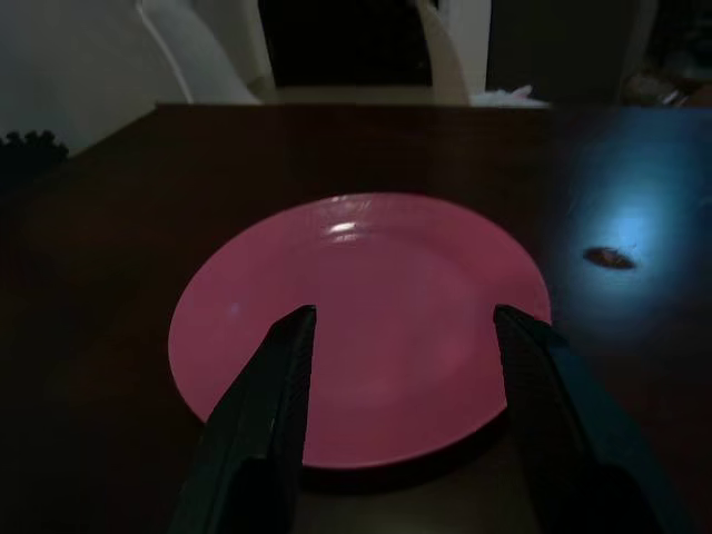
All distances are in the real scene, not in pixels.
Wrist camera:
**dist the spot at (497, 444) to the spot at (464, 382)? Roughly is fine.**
3 cm

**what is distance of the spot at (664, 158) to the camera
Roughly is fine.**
41 cm

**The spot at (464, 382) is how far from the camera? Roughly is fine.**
21 cm

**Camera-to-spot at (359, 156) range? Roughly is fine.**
45 cm

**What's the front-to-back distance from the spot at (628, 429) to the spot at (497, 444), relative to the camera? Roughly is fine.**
13 cm

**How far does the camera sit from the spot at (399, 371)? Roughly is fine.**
23 cm

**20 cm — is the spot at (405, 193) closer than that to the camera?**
No

